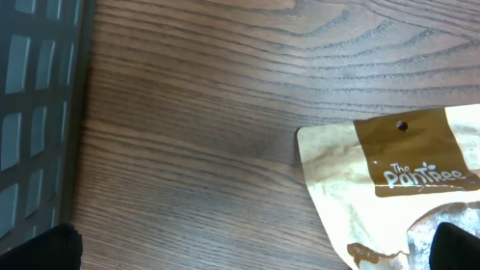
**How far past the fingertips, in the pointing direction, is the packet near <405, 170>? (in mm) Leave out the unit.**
109

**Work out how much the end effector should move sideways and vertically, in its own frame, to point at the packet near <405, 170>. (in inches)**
4.2 right; 1.8 down

